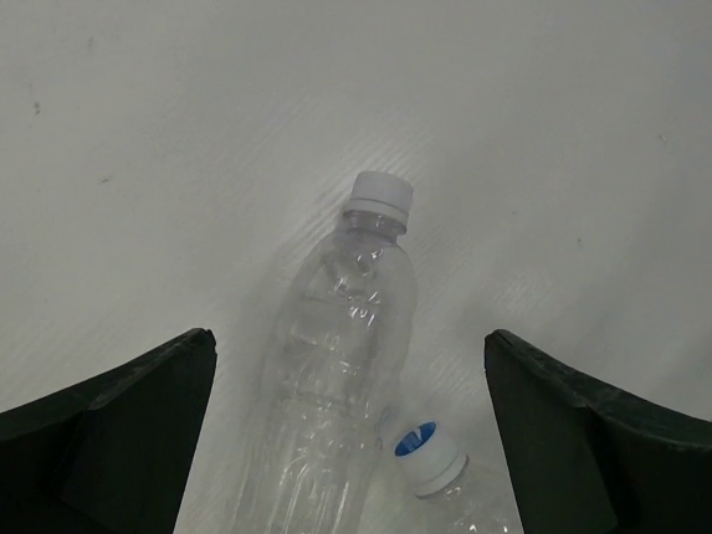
Q: What is the distance between the camera and the point at (159,283)?
A: 25.3cm
Q: Work out how far the point at (272,44) is from the camera's viewpoint.
A: 27.3cm
Q: Distance of the point at (159,283) relative to the point at (648,314)?
A: 28.3cm
Q: In three-dimensional space, how far apart are the point at (272,44) and the point at (122,494)?
A: 24.6cm
Q: Need to know if the point at (122,494) is further from the camera than the point at (496,185).
A: No
Q: Depth to the point at (648,314), please.
A: 29.0cm
Q: Could you work out the distance between the point at (598,77) and the point at (496,185)?
A: 10.0cm
